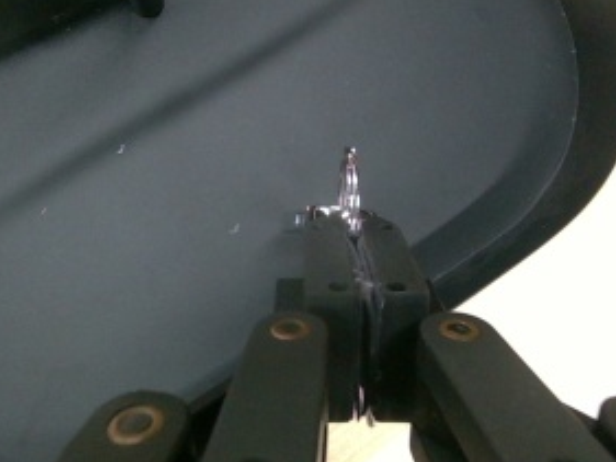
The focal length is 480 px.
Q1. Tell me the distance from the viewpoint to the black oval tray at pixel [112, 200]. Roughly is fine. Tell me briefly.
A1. Its depth is about 16 cm.

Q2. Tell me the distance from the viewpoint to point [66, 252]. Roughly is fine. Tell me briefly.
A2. Its depth is about 16 cm.

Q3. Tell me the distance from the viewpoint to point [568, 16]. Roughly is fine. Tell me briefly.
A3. Its depth is about 19 cm.

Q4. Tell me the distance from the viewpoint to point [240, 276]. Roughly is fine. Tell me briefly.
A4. Its depth is about 17 cm.

